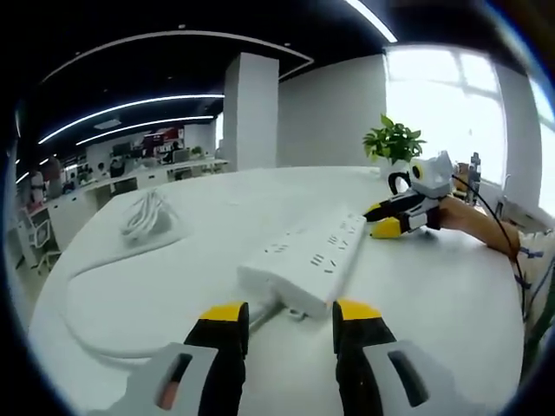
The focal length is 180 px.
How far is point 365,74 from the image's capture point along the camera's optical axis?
5.959 ft

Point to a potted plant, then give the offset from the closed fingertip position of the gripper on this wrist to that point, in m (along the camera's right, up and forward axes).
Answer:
(395, 140), offset (0.555, 0.431, 0.620)

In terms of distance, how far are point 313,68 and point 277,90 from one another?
0.92 meters

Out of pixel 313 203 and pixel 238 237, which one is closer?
pixel 238 237

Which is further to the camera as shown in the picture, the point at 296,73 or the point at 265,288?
the point at 296,73

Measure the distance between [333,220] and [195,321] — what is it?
0.660ft

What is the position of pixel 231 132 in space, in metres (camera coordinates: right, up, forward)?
(-0.805, 1.273, 2.479)

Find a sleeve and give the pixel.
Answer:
[538, 253]

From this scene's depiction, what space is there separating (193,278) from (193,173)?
3397mm

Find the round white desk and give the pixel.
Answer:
(434, 321)

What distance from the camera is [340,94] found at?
2.27 meters

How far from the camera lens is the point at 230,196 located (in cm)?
47.5

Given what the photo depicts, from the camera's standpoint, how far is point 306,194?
492 millimetres

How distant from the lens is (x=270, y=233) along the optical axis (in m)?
0.27

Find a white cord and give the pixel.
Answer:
[115,354]

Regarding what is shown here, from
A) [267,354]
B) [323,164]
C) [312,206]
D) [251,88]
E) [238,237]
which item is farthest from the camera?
[323,164]

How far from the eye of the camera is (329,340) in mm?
113

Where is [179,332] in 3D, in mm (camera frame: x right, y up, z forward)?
(-85, -94, 107)

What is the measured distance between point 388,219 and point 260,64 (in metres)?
3.05

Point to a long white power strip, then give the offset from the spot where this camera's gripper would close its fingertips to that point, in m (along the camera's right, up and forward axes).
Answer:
(303,258), offset (0.020, 0.011, 0.043)

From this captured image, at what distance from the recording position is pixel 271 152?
2796mm

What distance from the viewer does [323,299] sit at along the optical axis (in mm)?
127
